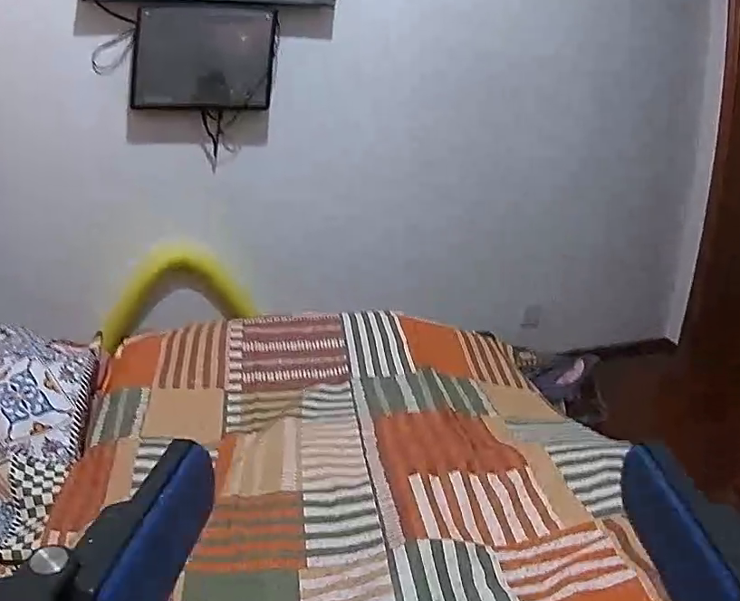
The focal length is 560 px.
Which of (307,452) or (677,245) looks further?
(677,245)

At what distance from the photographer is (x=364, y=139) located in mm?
1653

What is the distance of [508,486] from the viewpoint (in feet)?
1.894

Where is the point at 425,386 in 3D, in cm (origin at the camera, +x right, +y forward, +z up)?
(8.3, 83.8, -13.2)

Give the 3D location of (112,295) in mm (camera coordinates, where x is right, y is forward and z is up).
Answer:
(-778, 1555, 13)

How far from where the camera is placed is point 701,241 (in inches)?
84.60

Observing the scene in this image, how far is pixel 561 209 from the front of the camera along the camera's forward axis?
1971mm

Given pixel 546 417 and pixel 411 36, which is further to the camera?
pixel 411 36

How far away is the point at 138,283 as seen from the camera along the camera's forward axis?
153.3cm

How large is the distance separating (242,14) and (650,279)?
6.485 ft

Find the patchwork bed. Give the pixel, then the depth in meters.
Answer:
(329, 433), 0.717 meters

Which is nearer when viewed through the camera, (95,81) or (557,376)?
(95,81)

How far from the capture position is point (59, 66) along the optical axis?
129.1 centimetres

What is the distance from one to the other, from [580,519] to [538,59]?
166.2 centimetres

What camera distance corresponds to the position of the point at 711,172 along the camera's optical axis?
206.0cm

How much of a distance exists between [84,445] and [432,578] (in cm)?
57.2

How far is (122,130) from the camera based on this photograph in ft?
4.651

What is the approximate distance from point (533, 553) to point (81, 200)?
58.11 inches
